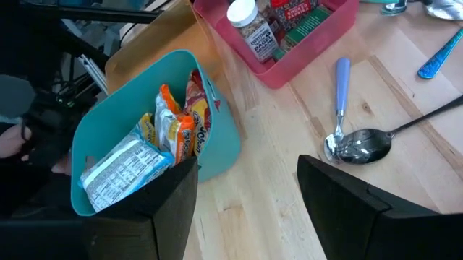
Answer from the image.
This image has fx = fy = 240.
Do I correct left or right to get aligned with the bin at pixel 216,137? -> Left
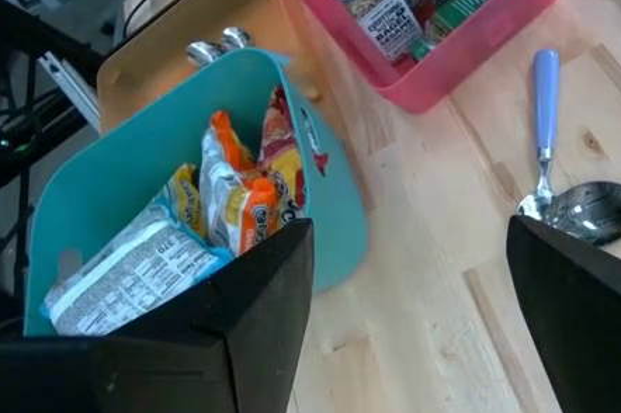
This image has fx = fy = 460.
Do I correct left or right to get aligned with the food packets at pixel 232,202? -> Left
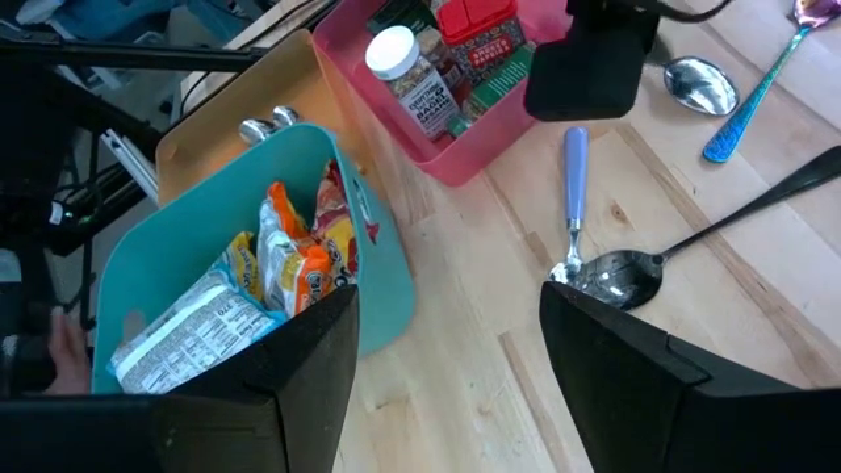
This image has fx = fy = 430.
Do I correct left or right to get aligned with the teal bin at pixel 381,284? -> Left
